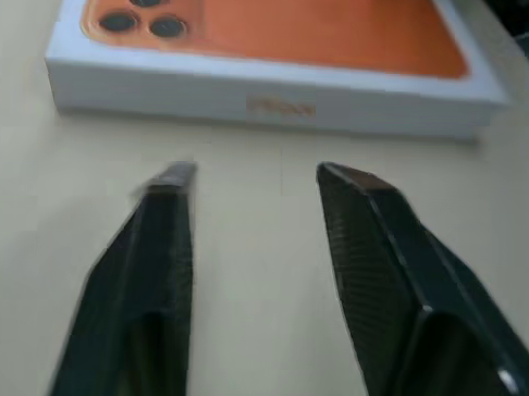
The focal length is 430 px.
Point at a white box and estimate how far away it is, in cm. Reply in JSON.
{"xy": [94, 75], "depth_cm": 16.4}
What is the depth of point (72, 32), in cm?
16.8
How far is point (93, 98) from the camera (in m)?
0.17
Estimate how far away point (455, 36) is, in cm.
20.2
